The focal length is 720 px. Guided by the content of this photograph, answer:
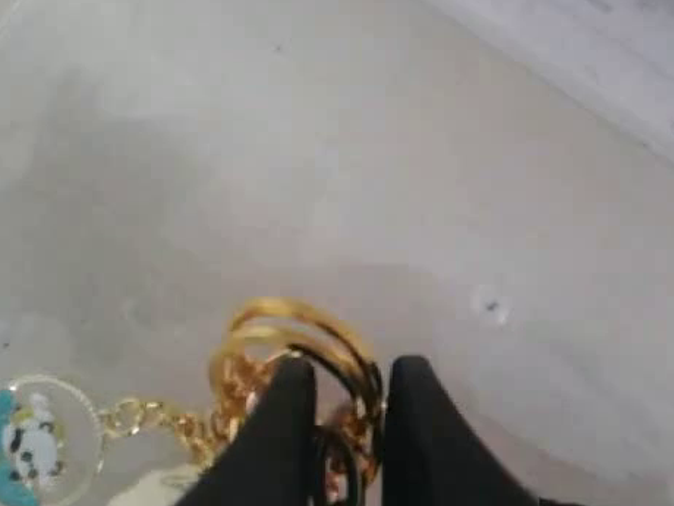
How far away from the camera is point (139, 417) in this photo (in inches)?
5.79

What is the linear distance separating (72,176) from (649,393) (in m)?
0.125

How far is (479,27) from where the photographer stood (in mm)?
149

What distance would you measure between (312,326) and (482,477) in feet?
0.214

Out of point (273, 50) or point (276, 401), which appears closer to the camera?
point (276, 401)

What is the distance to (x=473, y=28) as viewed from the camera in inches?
5.86

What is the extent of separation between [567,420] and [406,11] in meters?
0.090

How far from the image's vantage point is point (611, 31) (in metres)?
0.145

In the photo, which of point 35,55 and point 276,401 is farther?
point 35,55

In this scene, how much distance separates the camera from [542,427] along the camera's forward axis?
0.473ft

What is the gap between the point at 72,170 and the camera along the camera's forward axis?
0.152 m

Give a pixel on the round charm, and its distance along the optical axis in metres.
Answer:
(31,443), 0.148 metres

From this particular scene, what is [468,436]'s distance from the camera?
0.307 feet

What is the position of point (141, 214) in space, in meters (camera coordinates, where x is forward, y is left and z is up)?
(0.151, 0.040, 0.008)

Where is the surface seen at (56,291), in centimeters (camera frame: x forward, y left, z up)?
(15.0, 5.7, -0.8)

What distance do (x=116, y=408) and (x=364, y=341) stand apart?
2.01 inches

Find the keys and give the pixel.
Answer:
(287,332)

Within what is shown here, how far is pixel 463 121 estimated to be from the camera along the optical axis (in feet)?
0.488

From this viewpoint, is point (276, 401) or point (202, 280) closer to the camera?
point (276, 401)
